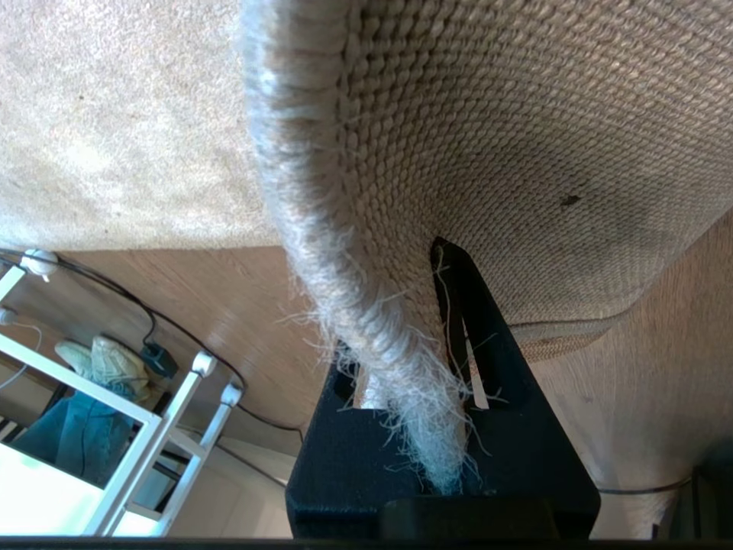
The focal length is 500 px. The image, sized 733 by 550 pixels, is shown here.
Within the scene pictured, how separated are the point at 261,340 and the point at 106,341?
1.939 feet

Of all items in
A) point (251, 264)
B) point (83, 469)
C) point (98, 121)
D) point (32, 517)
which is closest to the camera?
point (98, 121)

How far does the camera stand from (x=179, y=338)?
3.318 feet

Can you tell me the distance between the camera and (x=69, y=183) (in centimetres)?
59.9

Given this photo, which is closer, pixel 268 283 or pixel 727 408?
pixel 727 408

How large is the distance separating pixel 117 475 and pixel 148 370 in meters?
0.511

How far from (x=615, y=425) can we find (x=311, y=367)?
0.481 meters

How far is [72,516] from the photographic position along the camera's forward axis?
0.938 metres

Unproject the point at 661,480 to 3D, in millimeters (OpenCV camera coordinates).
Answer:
(426, 297, 705)

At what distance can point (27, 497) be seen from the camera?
985 millimetres

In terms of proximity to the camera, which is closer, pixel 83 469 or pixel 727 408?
pixel 727 408

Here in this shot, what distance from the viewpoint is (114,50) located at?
38.4 centimetres

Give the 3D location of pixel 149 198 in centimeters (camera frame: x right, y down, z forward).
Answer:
(-24.2, -8.5, 55.8)

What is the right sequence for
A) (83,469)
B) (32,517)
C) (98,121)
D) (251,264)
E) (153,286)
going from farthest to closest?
(83,469)
(32,517)
(153,286)
(251,264)
(98,121)

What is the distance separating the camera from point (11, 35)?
1.361 ft

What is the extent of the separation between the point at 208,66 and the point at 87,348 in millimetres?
1265

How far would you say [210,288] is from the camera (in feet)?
2.409

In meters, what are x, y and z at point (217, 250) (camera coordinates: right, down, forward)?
(-0.184, -0.030, 0.618)

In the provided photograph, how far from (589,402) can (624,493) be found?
0.334 m

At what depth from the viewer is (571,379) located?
0.560 m

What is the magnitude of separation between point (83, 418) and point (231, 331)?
661mm

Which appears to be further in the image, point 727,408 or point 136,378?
point 136,378

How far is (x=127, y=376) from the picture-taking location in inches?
49.93
